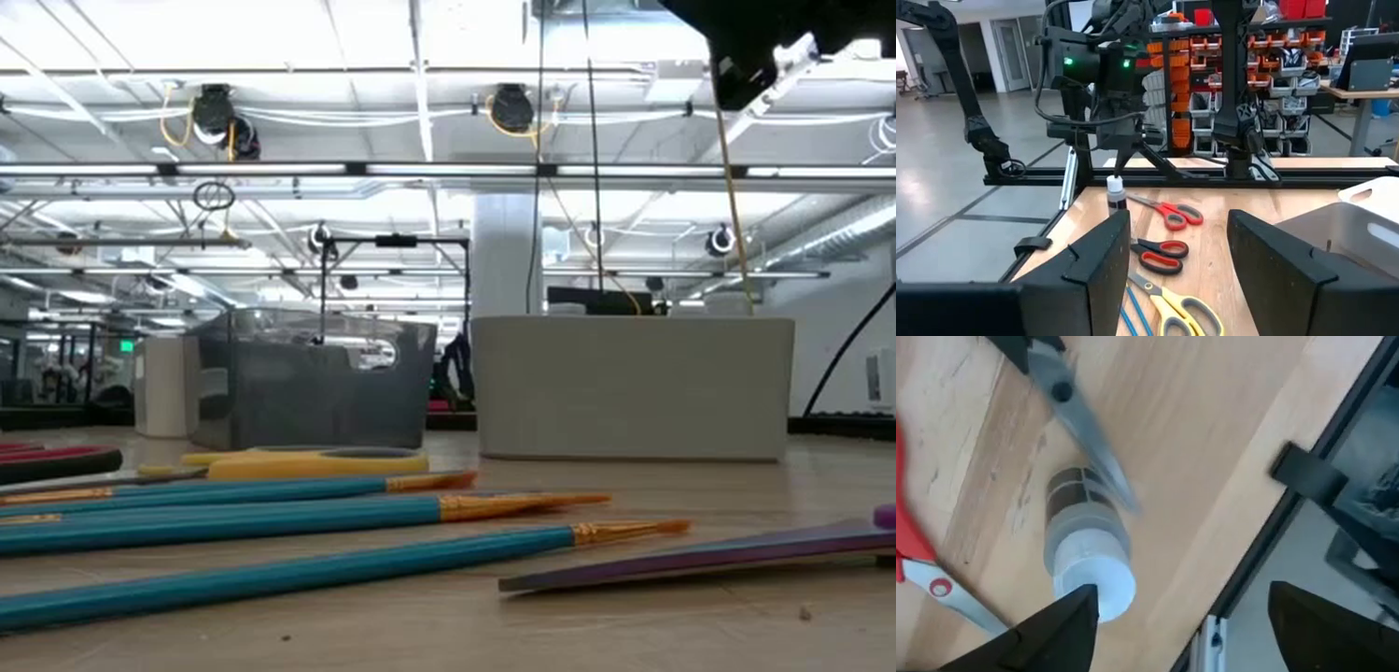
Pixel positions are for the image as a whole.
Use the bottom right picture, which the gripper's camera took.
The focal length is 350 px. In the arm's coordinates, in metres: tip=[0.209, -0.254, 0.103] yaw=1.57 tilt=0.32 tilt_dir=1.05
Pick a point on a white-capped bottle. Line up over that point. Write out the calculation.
White-capped bottle: pixel (1088, 540)
Where the gripper would land: (1116, 480)
Gap right in the picture ~ -0.025 m
Gap up in the picture ~ 0.012 m (measured in the arm's xy plane; from this camera angle, the point appears below the landing spot)
Picture right, in the arm's axes = (cos(yaw), sin(yaw)) = (cos(1.57), sin(1.57)) = (0.001, 1.000)
Picture up, in the arm's axes = (-sin(yaw), cos(yaw)) = (-1.000, 0.001)
Move = gap right * picture right + gap up * picture up = -0.025 * (0.001, 1.000) + 0.012 * (-1.000, 0.001) = (-0.012, -0.025) m
Goal = tip + move = (0.209, -0.254) + (-0.012, -0.025) = (0.197, -0.279) m
Length of the move = sqrt((-0.012)**2 + (-0.025)**2) = 0.028 m
Lined up to begin with (within 0.02 m)? 0.028 >= 0.02, so no
